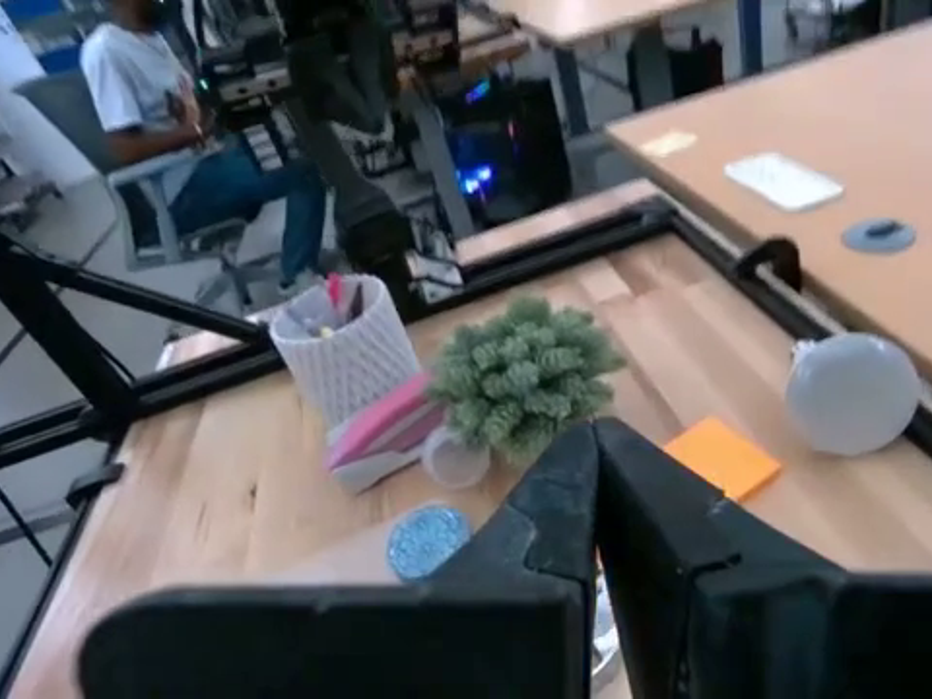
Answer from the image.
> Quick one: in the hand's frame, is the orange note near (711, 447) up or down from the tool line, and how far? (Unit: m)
0.201 metres down.
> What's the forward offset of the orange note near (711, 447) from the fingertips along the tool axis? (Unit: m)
0.349 metres.
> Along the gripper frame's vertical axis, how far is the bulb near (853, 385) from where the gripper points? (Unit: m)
0.129 metres down.
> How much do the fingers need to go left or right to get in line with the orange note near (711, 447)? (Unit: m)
0.130 metres right.
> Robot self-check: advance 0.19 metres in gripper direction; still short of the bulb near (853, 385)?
Yes.
